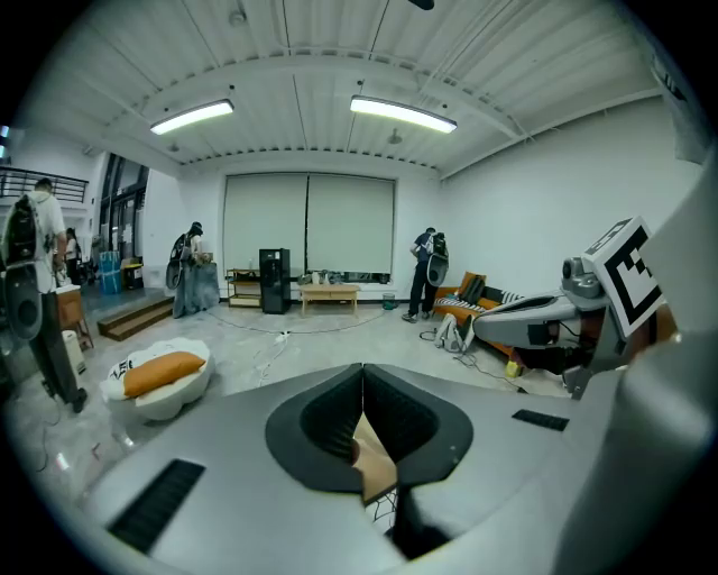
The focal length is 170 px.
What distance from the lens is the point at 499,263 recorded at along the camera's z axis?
2.166m

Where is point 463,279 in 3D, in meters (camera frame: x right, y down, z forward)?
(1.803, -0.043, 2.727)

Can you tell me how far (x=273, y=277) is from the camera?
100.19 inches

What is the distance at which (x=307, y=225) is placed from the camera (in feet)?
10.618

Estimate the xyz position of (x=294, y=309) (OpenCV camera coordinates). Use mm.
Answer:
(-1219, 509, 2955)

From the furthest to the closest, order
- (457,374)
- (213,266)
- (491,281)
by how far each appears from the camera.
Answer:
(213,266)
(491,281)
(457,374)

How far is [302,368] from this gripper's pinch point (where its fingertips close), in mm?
1623

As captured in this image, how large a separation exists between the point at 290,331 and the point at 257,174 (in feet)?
10.399

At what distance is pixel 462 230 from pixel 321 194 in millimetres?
2874

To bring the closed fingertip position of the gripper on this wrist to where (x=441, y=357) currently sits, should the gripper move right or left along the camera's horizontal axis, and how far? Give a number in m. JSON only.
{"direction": "right", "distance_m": 0.878}

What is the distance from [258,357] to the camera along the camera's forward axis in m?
1.492

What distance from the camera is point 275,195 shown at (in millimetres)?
2984

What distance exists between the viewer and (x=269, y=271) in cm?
251.6

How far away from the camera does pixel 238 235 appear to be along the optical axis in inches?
116.71

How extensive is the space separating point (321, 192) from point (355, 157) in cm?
96.5

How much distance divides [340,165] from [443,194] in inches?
91.41

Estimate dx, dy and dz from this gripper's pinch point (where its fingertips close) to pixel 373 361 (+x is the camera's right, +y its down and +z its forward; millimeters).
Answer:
(111, 759, 1524)

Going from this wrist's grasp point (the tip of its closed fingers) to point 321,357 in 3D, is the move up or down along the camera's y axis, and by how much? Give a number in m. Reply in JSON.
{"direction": "down", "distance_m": 0.732}

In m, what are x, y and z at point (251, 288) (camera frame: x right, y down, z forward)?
(-2.155, 0.129, 3.006)

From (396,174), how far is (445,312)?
9.280 feet

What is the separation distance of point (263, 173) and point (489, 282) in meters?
4.649

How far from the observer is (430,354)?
5.758ft

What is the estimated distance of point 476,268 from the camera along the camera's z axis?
2.638 m

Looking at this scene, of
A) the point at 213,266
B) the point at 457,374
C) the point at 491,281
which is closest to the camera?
the point at 457,374

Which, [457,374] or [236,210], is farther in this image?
[236,210]

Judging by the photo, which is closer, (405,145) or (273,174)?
(405,145)

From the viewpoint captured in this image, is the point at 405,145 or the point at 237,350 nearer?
the point at 237,350
